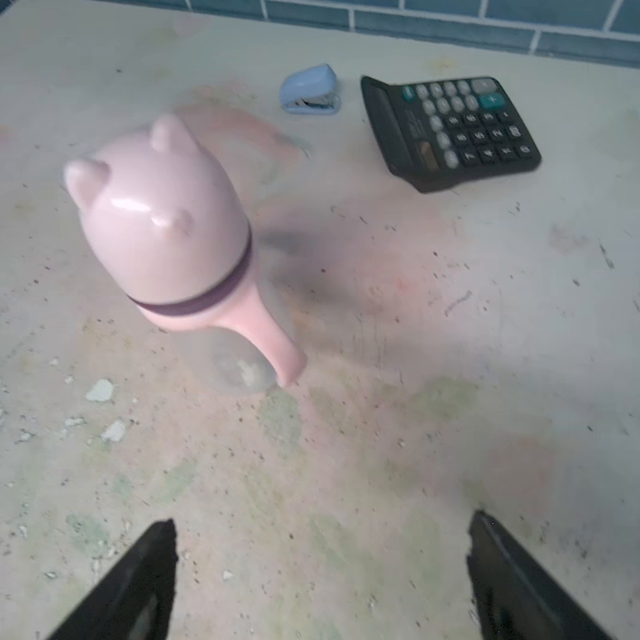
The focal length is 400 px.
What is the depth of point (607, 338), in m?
0.294
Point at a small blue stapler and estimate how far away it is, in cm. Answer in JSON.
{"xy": [310, 91], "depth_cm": 41.5}
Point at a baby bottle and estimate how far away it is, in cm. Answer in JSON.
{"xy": [168, 230], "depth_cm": 15.9}
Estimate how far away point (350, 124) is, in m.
0.423
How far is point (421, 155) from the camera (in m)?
0.355
